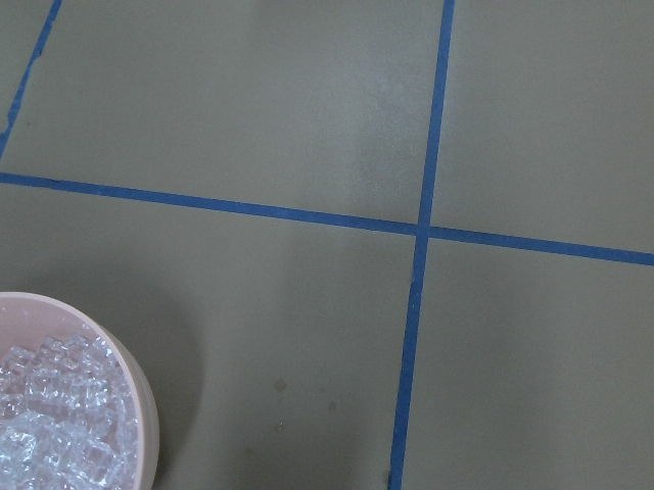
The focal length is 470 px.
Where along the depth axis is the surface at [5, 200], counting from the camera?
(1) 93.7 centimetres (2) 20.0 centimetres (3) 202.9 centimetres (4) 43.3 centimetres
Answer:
(4)
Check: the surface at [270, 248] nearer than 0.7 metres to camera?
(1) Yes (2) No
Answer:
(1)
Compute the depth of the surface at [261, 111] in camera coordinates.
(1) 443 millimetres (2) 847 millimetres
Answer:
(1)
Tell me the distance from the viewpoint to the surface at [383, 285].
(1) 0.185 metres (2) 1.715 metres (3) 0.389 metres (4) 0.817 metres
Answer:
(3)
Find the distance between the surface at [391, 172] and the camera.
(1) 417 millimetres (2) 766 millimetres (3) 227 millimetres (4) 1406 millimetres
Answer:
(1)
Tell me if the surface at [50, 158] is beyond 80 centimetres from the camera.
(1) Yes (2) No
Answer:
(2)
